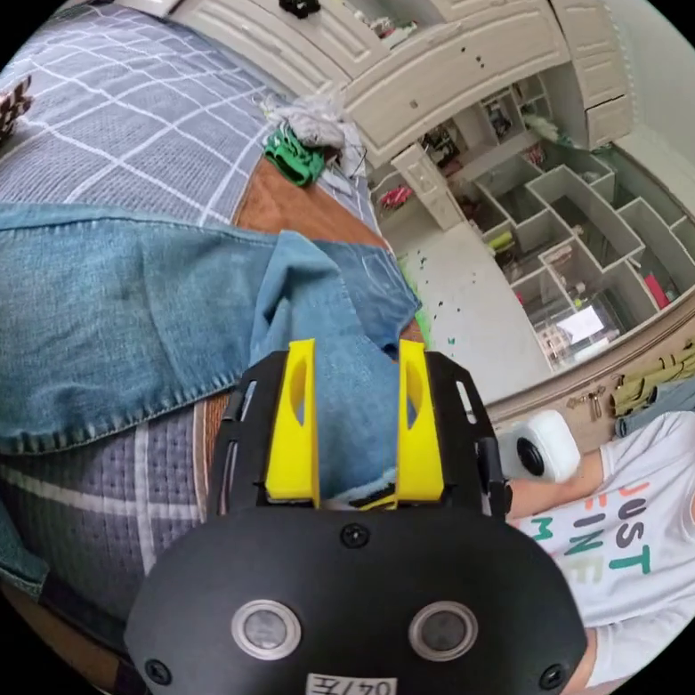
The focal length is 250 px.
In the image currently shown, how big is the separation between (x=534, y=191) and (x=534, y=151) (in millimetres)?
738

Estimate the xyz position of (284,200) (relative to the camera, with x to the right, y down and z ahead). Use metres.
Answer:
(-0.200, -0.454, 0.688)

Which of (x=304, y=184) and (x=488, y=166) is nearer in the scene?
(x=304, y=184)

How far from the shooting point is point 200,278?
0.358 metres

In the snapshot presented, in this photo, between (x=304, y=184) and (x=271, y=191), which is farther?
(x=304, y=184)

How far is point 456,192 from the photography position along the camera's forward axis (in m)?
2.609

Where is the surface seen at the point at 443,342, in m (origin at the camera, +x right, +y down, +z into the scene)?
(0.966, -0.051, 2.402)

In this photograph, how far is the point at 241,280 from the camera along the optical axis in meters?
0.426

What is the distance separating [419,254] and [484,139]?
197.5 centimetres

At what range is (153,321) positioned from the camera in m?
0.271

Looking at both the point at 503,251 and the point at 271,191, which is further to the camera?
the point at 503,251

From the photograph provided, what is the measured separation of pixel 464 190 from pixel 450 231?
69.9 cm

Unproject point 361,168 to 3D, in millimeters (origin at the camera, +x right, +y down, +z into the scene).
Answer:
(88, -1240, 1476)

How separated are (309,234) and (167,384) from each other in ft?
2.016

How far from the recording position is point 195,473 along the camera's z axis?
0.238 metres

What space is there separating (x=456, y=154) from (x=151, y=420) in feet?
12.367

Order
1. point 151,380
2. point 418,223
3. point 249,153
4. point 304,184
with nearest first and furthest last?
1. point 151,380
2. point 249,153
3. point 304,184
4. point 418,223

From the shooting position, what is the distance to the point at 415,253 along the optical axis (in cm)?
283.0

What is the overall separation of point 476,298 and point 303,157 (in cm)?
205.1

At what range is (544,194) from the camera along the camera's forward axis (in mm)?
2088

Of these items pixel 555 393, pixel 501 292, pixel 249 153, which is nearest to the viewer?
pixel 249 153

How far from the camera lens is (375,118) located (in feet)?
4.541

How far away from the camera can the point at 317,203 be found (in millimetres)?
863
